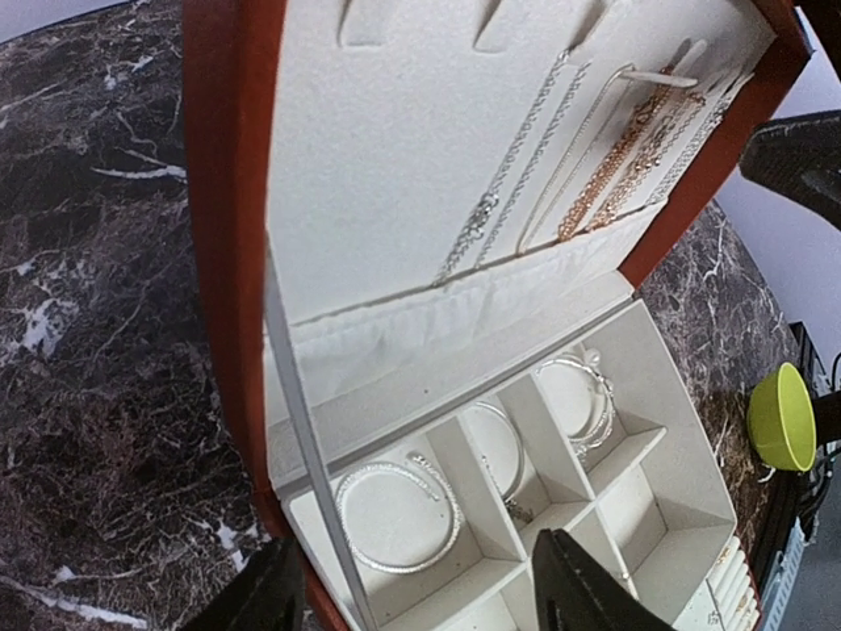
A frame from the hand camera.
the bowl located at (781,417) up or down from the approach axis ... Down
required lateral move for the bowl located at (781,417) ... Right
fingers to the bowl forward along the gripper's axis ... 0.182 m
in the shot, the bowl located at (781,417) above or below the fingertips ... Above
